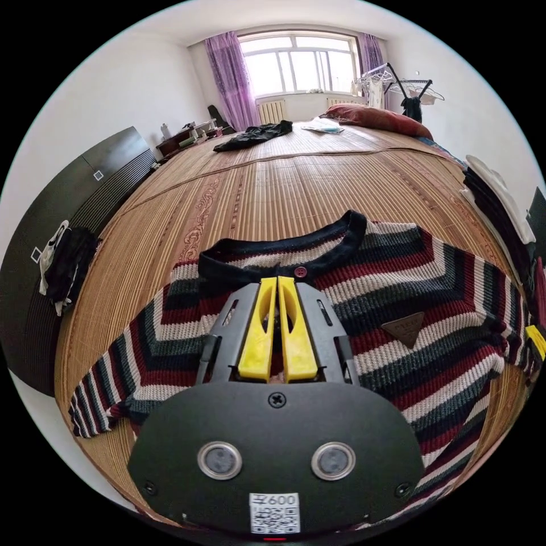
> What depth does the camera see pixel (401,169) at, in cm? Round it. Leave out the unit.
35
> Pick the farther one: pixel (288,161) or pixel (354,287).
pixel (288,161)
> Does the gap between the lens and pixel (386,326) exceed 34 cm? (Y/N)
N
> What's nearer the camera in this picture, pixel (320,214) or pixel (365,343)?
pixel (365,343)
